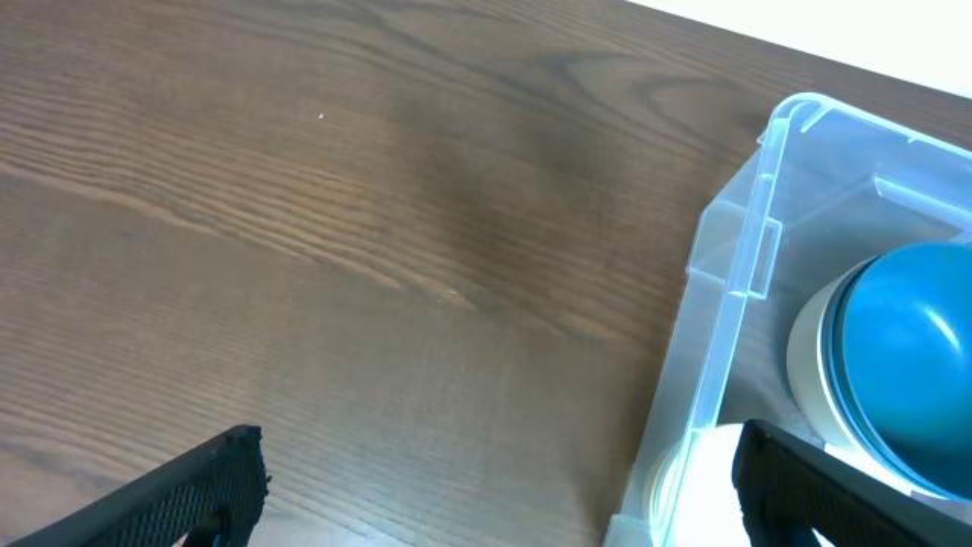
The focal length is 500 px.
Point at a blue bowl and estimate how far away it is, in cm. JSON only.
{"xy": [899, 359], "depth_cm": 37.6}
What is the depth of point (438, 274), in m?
0.40
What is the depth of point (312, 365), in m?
0.38
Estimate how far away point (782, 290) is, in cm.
42.0
